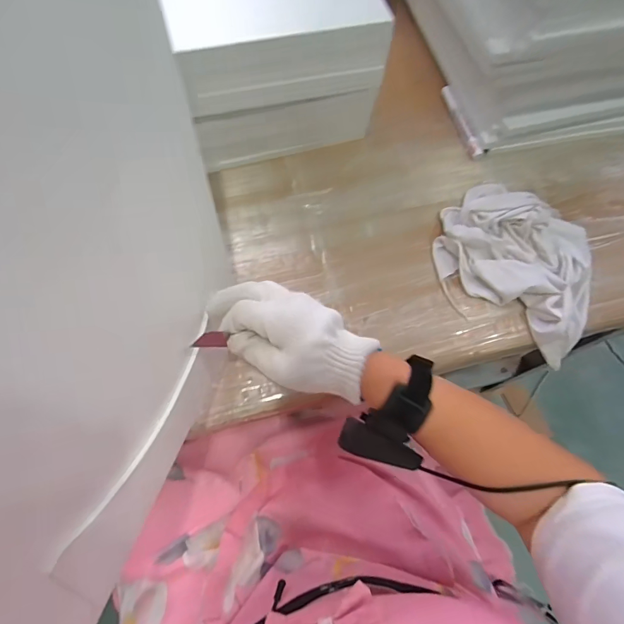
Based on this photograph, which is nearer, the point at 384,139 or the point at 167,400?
the point at 167,400

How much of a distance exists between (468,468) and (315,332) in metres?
0.18

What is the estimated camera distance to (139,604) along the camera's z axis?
39.6 cm

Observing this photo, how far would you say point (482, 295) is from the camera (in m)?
0.47

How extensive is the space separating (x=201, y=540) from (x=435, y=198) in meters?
0.52

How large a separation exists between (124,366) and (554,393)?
1.36m

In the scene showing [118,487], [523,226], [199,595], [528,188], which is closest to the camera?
[118,487]

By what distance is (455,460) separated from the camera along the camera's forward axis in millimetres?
331

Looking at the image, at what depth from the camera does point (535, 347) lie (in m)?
0.46

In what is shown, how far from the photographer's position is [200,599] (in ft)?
1.26

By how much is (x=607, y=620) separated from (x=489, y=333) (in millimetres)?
286

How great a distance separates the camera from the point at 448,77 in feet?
1.97

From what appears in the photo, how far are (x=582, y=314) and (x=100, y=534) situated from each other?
1.725 feet

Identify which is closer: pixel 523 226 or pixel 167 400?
pixel 167 400

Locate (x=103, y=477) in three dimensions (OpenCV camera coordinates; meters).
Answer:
(-0.134, 0.107, 0.248)

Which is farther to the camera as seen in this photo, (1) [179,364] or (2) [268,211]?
(2) [268,211]

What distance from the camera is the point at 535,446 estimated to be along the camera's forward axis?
0.31 m

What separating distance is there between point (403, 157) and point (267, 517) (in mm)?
512

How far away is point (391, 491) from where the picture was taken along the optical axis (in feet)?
1.45

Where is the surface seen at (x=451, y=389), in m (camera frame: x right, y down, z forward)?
(0.124, 0.068, 0.339)

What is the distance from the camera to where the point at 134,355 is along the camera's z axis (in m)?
0.31

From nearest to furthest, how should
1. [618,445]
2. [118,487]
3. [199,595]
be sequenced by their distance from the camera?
[118,487] < [199,595] < [618,445]

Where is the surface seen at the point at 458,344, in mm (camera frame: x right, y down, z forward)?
(175, 39, 455)
